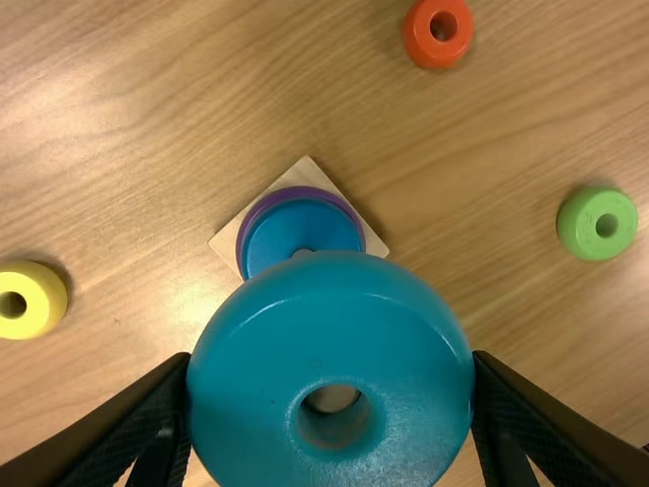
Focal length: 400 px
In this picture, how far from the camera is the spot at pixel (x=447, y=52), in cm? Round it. Close to 24 cm.
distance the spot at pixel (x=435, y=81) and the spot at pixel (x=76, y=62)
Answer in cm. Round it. About 22 cm.
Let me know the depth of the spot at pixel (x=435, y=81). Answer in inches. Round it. Approximately 10 in.
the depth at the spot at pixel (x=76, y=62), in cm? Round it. Approximately 24 cm.
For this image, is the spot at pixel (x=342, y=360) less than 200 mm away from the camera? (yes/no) yes
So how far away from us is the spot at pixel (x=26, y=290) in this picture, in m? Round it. 0.24 m, roughly.
